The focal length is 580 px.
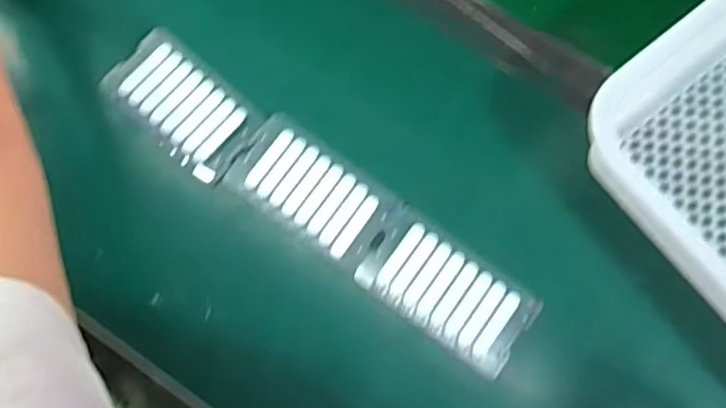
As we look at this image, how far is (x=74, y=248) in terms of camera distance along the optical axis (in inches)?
17.11

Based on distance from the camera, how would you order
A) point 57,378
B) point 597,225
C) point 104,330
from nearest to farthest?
1. point 57,378
2. point 104,330
3. point 597,225

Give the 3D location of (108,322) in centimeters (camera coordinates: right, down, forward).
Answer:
(-19.1, 8.9, 42.4)

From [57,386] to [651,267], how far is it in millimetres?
407

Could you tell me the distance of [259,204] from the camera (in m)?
0.437

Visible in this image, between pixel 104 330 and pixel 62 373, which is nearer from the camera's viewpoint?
pixel 62 373

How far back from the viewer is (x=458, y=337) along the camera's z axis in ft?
1.416

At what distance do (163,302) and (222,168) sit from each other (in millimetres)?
111

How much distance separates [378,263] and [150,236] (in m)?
0.176

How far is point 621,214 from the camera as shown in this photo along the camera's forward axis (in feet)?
1.508

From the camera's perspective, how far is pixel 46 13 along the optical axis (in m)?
0.483

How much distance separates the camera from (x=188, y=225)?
43.9 cm

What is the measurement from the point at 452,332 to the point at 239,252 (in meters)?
0.167

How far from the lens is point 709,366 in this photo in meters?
0.447

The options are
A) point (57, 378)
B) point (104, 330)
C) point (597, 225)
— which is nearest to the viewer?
point (57, 378)

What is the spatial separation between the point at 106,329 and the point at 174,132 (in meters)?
0.158

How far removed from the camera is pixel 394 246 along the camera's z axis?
439 mm

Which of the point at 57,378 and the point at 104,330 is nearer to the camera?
the point at 57,378

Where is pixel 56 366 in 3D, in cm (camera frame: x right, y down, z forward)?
(-11.8, 6.2, 21.6)

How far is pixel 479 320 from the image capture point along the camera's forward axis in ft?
1.423

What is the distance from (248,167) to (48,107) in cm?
18.1

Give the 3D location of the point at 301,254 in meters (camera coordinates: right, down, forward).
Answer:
(-0.047, 0.038, 0.433)

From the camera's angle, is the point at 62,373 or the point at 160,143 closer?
the point at 62,373
